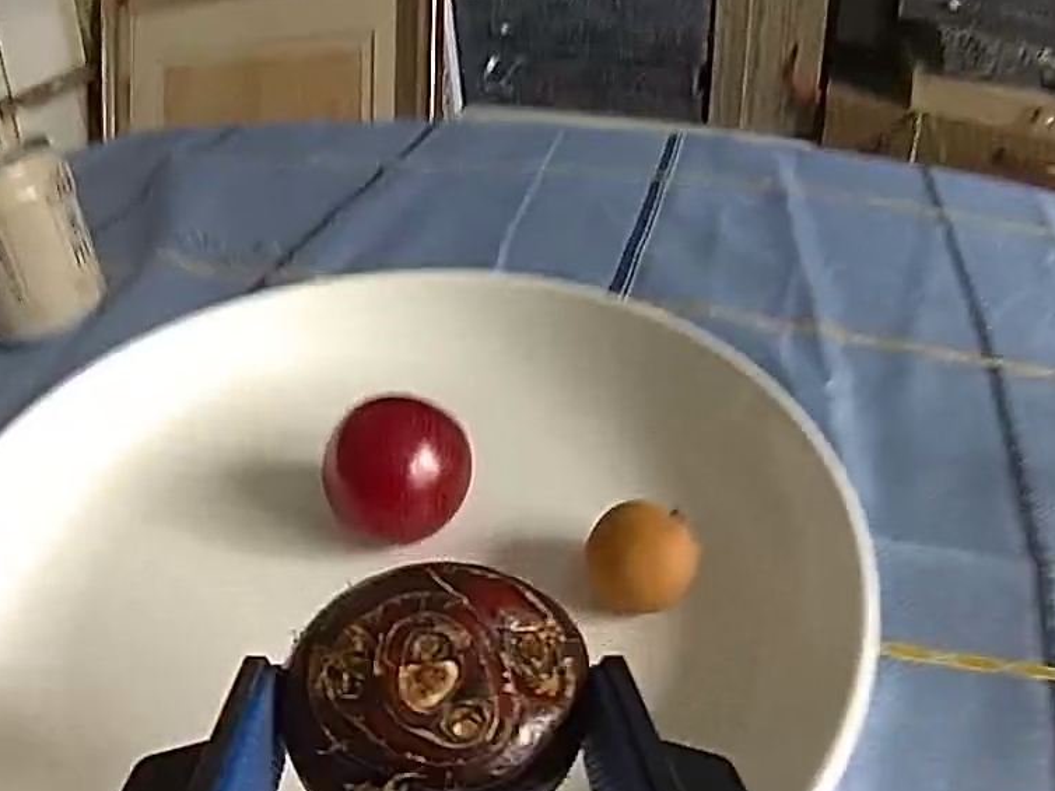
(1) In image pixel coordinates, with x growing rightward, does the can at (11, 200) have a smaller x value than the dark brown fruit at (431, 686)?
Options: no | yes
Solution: yes
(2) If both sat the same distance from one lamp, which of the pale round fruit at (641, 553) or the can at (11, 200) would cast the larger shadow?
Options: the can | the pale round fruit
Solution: the can
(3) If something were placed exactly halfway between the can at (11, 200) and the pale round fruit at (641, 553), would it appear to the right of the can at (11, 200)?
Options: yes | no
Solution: yes
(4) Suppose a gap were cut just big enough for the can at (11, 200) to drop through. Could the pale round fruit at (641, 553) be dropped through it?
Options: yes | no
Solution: yes
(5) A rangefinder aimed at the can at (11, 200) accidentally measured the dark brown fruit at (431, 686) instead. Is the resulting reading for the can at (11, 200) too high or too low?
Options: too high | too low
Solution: too low
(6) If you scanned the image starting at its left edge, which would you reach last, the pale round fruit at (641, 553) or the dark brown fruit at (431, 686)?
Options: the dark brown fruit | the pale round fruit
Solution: the pale round fruit
